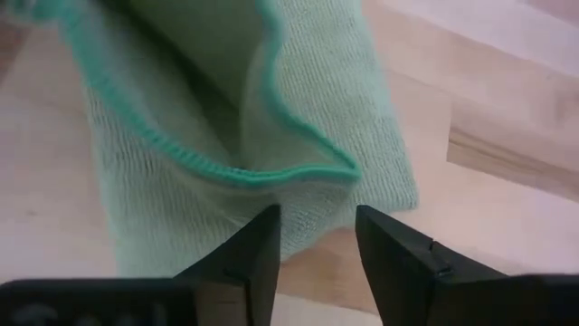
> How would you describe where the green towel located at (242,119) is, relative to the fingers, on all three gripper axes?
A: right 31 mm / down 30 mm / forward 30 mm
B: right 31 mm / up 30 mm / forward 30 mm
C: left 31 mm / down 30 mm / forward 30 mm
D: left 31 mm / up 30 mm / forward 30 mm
D: left 31 mm / up 30 mm / forward 30 mm
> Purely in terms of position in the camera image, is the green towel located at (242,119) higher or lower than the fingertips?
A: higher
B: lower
A: higher
